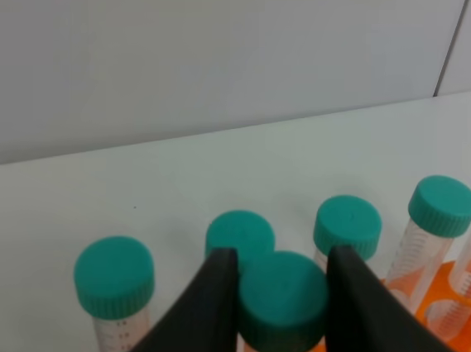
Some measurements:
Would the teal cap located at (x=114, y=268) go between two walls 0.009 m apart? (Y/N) N
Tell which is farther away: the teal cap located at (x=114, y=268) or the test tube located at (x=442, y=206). The more distant is the test tube.
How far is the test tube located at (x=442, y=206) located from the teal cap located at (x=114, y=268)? Looks like 4.0 in.
